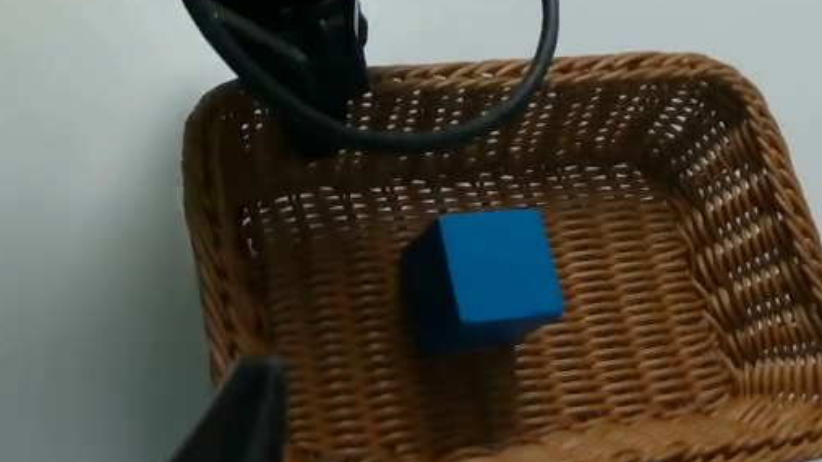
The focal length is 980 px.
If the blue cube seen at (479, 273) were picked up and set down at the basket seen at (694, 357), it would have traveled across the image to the right.
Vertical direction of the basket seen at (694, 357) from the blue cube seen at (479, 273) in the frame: down
